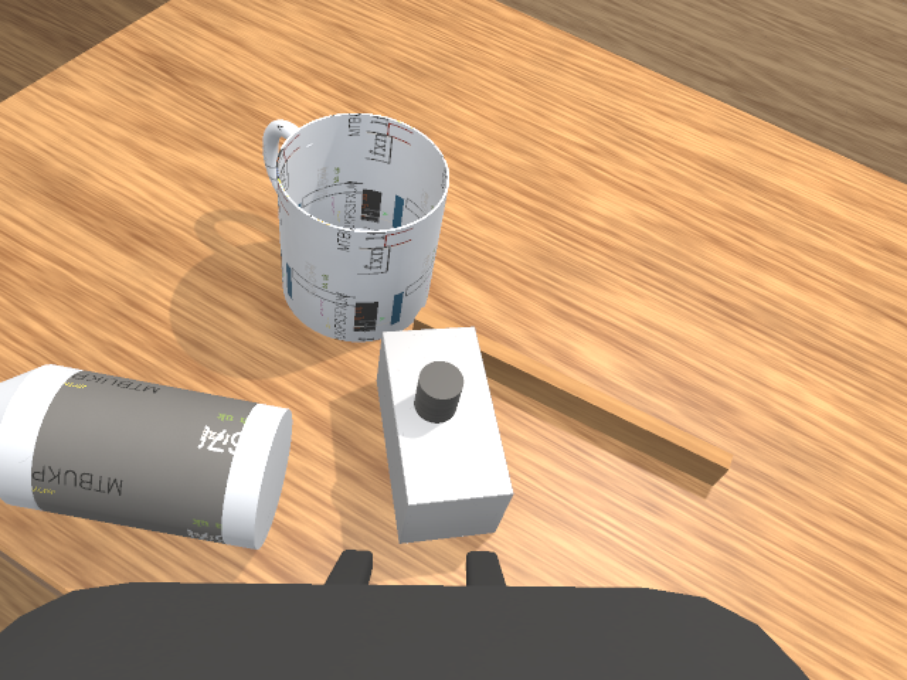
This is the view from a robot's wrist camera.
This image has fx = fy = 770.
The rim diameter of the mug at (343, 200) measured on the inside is 93 mm.
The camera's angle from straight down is 37°.
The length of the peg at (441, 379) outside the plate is 24 mm.
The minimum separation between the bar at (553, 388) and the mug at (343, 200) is 5 mm.
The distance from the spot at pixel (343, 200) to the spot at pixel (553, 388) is 185 mm.
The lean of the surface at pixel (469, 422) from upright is 90°.
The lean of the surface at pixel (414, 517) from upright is 0°.
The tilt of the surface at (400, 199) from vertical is 0°.
